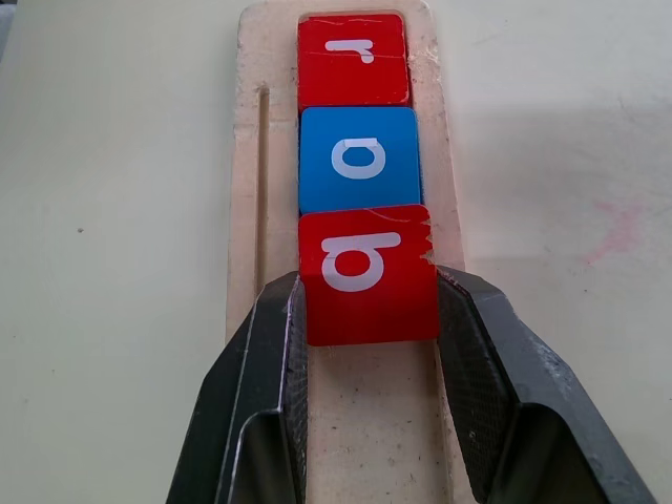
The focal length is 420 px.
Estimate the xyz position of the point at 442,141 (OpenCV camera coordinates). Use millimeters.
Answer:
(32, -32, 119)

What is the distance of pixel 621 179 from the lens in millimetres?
115

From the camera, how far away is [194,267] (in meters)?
0.115

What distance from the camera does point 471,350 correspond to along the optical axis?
7.2cm

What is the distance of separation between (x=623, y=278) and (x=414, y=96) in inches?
3.00

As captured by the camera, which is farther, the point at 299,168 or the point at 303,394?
the point at 299,168

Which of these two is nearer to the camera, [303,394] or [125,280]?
[303,394]

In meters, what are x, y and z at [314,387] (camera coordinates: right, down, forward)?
(-0.004, 0.034, 0.103)

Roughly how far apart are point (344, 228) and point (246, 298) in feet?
0.109

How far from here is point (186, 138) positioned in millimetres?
126

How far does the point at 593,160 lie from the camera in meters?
0.117

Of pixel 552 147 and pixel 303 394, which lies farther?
pixel 552 147

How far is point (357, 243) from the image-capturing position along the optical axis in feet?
0.322

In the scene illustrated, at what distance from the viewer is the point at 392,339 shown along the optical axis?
9.4 cm

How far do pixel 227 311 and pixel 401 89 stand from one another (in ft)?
0.263

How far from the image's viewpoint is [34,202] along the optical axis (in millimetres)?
125

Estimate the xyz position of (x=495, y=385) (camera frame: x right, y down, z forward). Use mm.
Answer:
(25, 20, 62)

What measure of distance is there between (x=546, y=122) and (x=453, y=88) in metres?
0.029

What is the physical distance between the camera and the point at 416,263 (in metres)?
0.096

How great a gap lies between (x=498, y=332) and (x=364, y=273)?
0.036m

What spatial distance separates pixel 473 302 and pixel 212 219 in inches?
2.99
